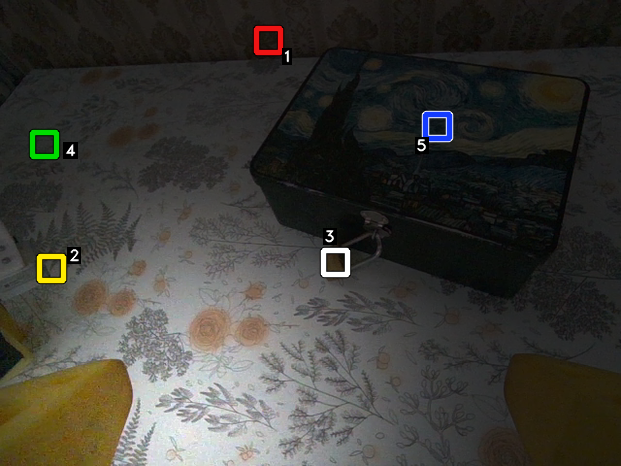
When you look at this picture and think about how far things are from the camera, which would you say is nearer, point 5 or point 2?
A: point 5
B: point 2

A

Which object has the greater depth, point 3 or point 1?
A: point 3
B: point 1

B

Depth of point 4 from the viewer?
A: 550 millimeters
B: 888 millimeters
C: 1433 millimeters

A

